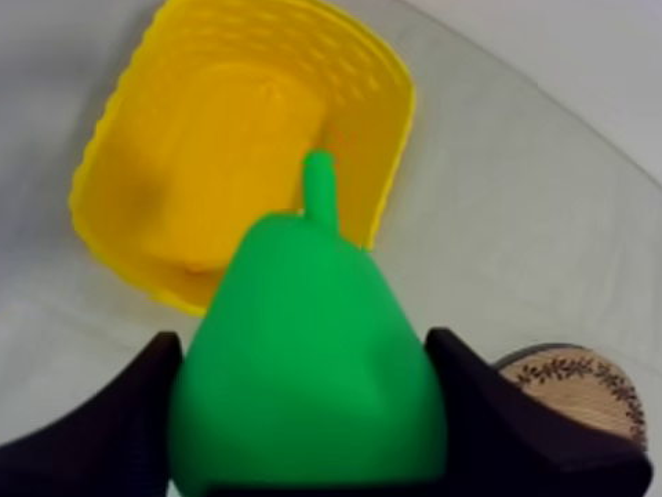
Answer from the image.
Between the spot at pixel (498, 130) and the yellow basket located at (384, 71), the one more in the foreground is the yellow basket located at (384, 71).
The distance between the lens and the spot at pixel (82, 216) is 285 millimetres.
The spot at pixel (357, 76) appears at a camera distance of 377 millimetres.
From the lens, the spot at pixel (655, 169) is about 550 millimetres away.
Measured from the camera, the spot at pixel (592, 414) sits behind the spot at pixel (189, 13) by 168 millimetres.
